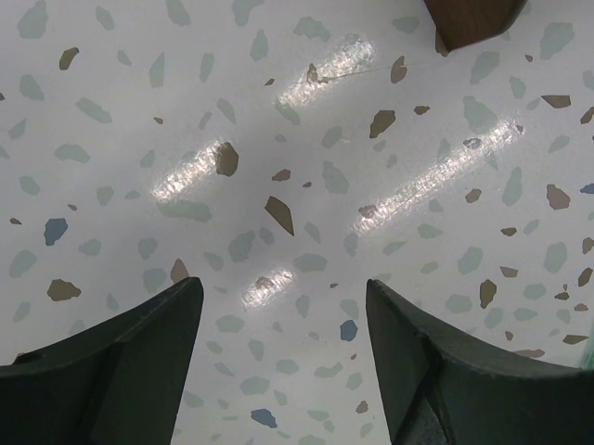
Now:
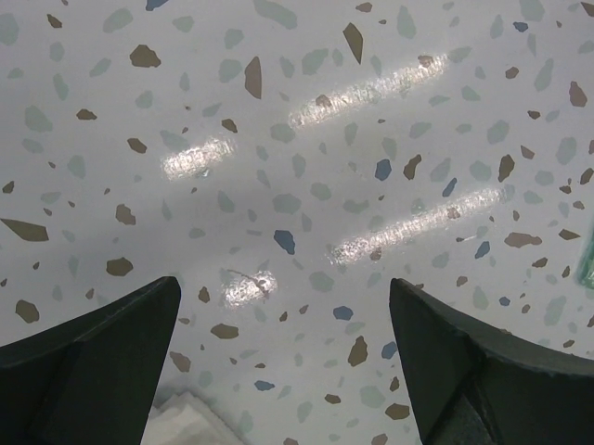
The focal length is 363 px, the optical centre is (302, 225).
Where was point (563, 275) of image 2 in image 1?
hidden
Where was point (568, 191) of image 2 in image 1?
[565, 297]
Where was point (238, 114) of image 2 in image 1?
hidden
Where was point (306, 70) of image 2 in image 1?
[236, 258]
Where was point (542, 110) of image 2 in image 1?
[518, 224]
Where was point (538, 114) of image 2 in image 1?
[514, 229]
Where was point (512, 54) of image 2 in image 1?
[470, 175]
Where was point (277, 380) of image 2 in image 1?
out of view
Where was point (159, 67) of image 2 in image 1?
[80, 296]
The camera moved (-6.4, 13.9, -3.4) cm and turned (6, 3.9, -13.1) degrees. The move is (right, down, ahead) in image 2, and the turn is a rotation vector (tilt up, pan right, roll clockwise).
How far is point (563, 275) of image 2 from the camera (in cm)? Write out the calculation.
Same point in image 1: hidden, so can't triangulate
Estimated depth ≈ 29.4 cm
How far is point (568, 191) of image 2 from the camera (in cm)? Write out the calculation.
Same point in image 1: (565, 297)
Lens distortion: small
With the camera's turn undone = (565, 297) rotated by (-6, -3.9, 13.1) degrees = (511, 388)
Shift in y = 388 - 191 = 197 px
Pixels from centre = 388 - 225 = 163 px
Depth = (focal length · move down - pixels from centre · move ahead) / shift = (363 · 13.9 - 163 · (-3.4)) / 197 = (5045.7 - (-554.2)) / 197 = 5599.9 / 197 = 28.4 cm
